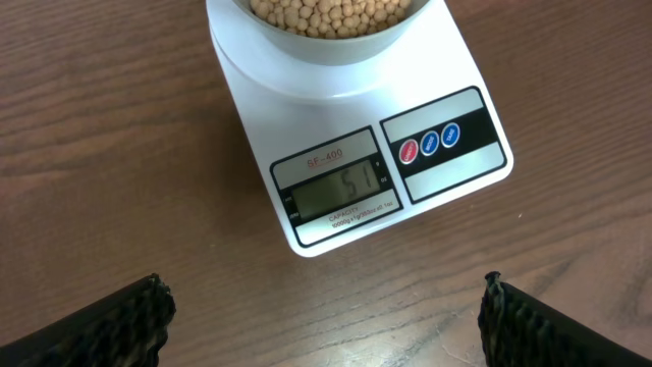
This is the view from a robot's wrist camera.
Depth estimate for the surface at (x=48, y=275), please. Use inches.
Maybe 8.2 in.
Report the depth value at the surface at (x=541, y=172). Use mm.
225 mm or so.
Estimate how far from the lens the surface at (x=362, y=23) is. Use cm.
Looks like 18.5 cm.
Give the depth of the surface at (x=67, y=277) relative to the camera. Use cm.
That's 20.8 cm.
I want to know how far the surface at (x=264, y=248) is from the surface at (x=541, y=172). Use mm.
Just about 194 mm.
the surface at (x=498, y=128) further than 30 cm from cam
No.
